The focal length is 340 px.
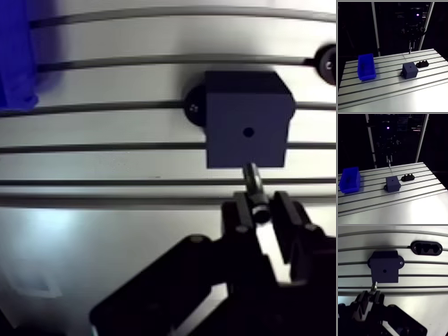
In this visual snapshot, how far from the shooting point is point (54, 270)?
50.3cm

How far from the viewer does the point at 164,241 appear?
17.82 inches

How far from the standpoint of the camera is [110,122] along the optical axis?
0.378 meters

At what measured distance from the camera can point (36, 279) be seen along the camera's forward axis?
0.520 m

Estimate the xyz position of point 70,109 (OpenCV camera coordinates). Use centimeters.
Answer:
(-11.2, -6.7, 37.9)

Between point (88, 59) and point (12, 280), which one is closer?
point (88, 59)

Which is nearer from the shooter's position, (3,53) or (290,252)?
(290,252)

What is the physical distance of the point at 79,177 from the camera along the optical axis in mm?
420

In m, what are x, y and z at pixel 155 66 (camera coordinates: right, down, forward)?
(-0.014, -0.104, 0.341)

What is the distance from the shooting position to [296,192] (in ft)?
1.352

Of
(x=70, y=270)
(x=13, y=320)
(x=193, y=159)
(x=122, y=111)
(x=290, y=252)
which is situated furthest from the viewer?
(x=13, y=320)

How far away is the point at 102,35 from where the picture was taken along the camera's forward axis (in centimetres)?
32.8

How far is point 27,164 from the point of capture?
41.5cm

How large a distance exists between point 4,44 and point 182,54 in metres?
0.175

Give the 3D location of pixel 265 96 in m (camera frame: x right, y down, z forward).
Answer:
(0.082, -0.061, 0.279)

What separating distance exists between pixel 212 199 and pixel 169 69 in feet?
0.564

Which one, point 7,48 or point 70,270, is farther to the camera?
point 70,270

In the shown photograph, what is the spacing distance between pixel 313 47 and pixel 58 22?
0.269 metres

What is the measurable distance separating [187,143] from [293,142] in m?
0.124

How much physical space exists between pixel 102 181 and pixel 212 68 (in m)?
0.195

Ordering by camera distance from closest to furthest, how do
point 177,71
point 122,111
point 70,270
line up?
1. point 177,71
2. point 122,111
3. point 70,270

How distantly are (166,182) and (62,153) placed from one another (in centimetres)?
13.2

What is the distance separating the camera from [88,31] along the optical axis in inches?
12.82
